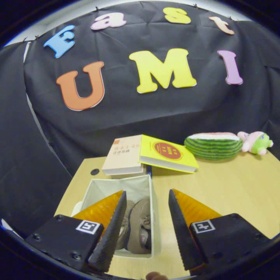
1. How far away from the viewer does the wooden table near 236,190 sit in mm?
340
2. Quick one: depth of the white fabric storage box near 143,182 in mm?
357
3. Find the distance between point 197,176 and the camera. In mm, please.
472
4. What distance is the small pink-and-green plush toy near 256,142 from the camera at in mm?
436
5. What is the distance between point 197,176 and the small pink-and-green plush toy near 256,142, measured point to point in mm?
380
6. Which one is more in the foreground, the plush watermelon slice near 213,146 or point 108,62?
plush watermelon slice near 213,146
